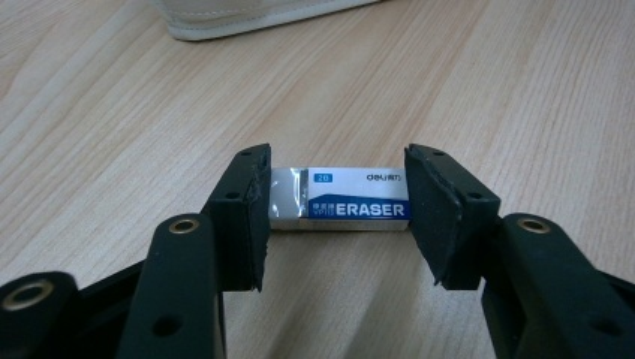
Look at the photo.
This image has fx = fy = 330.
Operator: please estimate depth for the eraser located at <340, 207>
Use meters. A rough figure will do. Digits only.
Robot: 0.09
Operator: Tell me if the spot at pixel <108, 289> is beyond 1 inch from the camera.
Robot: yes
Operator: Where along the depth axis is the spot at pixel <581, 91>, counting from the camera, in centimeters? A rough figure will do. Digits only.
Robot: 13
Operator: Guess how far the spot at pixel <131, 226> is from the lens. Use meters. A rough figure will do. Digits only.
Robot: 0.11
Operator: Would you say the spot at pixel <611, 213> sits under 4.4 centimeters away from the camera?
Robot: no
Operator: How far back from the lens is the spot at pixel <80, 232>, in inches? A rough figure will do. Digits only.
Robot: 4
